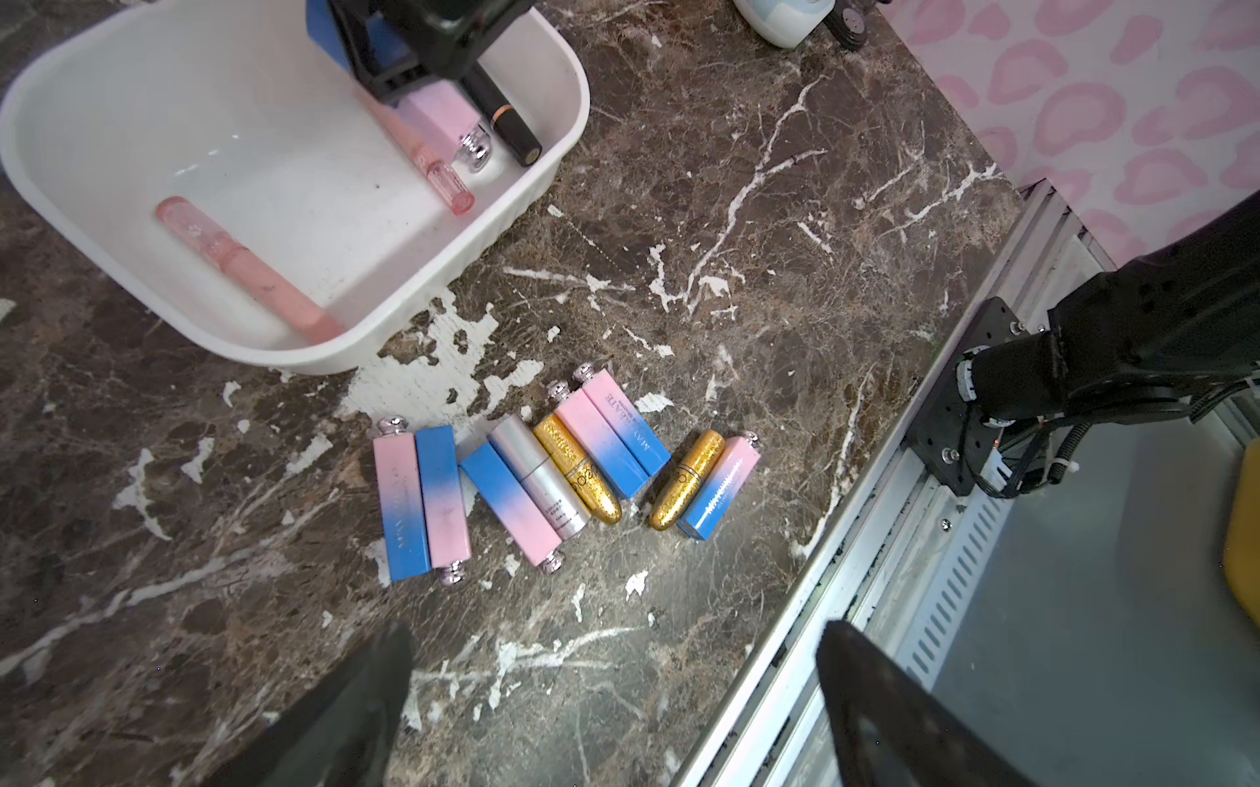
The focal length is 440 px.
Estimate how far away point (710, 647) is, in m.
0.287
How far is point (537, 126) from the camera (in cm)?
31.0
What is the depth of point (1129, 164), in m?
0.481
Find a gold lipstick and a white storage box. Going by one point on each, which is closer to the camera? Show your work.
Gold lipstick: at (697, 463), depth ≈ 29.2 cm
White storage box: at (194, 100), depth ≈ 22.9 cm
Depths: 22.9 < 29.2
Answer: white storage box
